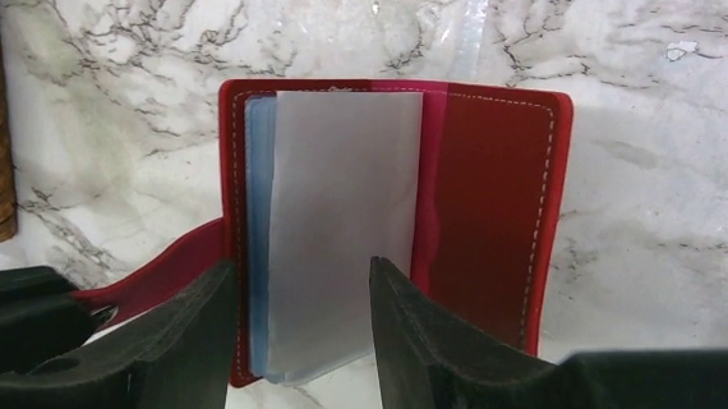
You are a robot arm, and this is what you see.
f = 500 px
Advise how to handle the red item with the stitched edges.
Grip it gently by its stitched edge and keep it level so the papers inside don't slide out.
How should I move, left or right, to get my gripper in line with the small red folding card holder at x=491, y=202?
Right.
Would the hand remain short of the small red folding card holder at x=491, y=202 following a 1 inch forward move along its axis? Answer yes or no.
No.
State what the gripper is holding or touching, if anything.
The gripper does not appear to be holding anything, though its fingers are over the open item on the marbled surface.
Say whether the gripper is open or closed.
The gripper is open, with a clear gap between its two black fingers.
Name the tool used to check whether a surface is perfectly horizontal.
A spirit level
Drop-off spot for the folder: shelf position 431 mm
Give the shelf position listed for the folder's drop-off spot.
431 mm
